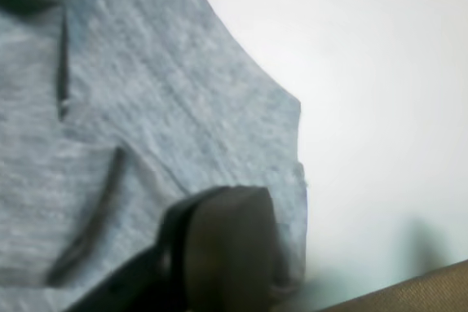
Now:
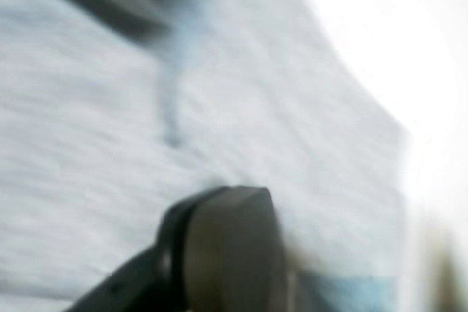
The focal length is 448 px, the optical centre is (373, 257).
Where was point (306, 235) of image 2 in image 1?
hidden
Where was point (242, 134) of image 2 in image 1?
[133, 109]
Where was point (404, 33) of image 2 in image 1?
[287, 5]
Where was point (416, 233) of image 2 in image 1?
[317, 198]
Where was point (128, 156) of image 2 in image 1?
[19, 136]
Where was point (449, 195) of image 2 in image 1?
[347, 160]
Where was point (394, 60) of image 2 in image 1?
[279, 32]
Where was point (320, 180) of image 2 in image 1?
[214, 150]
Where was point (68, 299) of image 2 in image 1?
out of view
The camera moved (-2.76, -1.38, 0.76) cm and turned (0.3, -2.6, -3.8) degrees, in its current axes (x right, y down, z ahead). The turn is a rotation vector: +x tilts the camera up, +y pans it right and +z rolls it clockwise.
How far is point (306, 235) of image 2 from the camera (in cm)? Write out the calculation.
Match in image 1: hidden, so can't triangulate
Depth ≈ 15.4 cm
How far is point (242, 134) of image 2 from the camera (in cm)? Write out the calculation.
Match in image 1: (133, 109)
Lens distortion: small
Without the rotation = (133, 109) rotated by (-0.3, 2.6, 3.8) degrees = (169, 100)
Parallax in x = 169 − 242 = -73 px
Pixels from centre = 169 − 373 = -204 px
Depth = (focal length × move right − pixels from centre × move ahead) / parallax = (448 × (-2.76) − (-204) × 0.76) / (-73) = (-1236.48 − (-155.04)) / (-73) = -1081.44 / (-73) = 14.8 cm
